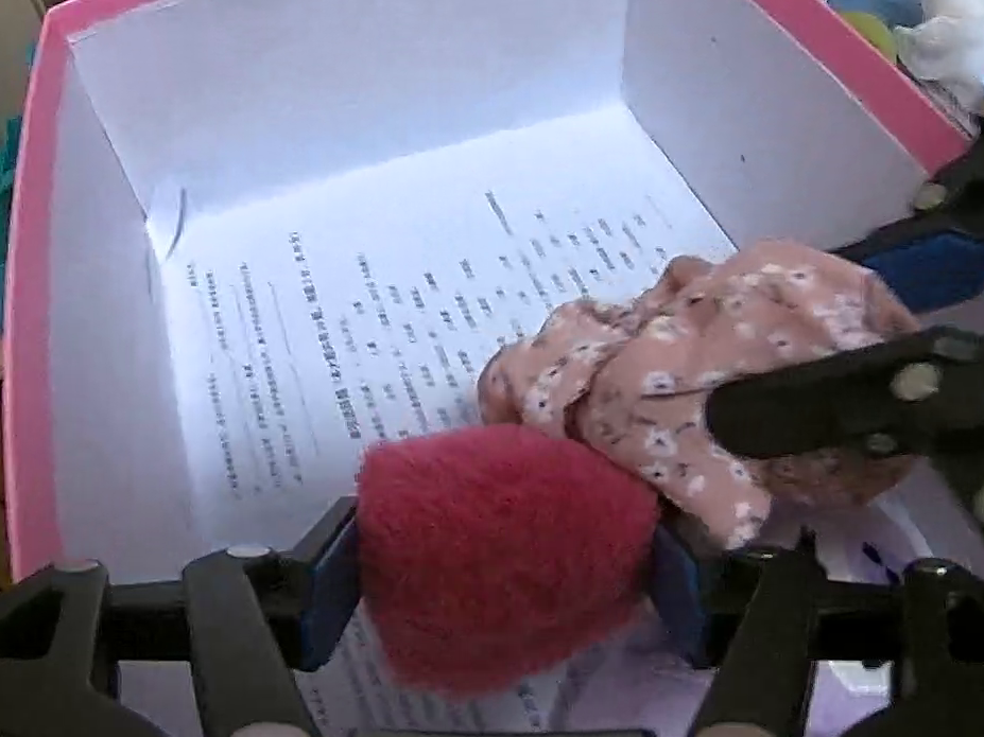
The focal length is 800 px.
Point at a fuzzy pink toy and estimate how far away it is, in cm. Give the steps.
Position in the image: (502, 544)
Endpoints: (361, 567), (648, 551)
Size in pixels = √((648 − 361)² + (567 − 551)²) = 287 px
Physical size ≈ 4.7 cm
Depth = focal length × physical size ÷ size in pixels = 800 × 4.7 ÷ 287 = 13.1 cm
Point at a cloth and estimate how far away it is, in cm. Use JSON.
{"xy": [621, 381], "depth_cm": 13.5}
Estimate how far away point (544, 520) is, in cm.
12.2
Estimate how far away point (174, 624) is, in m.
0.090
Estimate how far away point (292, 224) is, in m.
0.283
